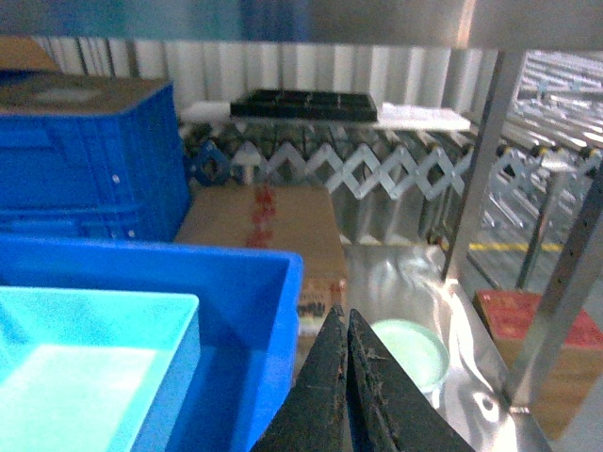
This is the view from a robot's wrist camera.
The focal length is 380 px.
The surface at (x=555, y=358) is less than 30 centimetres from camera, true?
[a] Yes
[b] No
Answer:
[b] No
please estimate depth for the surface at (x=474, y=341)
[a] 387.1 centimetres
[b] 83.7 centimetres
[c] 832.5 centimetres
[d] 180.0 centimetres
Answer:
[b] 83.7 centimetres
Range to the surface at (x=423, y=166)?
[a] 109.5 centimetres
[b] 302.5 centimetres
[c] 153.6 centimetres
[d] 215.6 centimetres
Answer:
[a] 109.5 centimetres
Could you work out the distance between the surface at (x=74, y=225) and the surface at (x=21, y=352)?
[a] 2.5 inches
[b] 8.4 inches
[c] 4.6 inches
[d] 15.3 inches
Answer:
[b] 8.4 inches
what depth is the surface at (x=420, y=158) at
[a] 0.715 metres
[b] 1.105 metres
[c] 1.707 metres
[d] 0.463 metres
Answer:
[b] 1.105 metres
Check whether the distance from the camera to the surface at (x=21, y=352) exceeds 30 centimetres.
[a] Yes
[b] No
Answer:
[a] Yes
